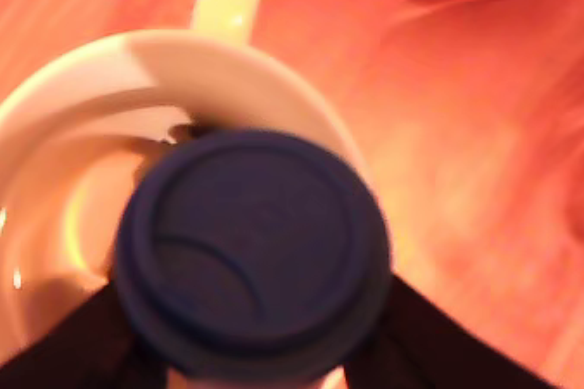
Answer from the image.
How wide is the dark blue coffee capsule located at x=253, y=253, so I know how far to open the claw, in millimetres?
35

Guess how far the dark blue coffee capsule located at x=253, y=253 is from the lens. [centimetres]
9.9

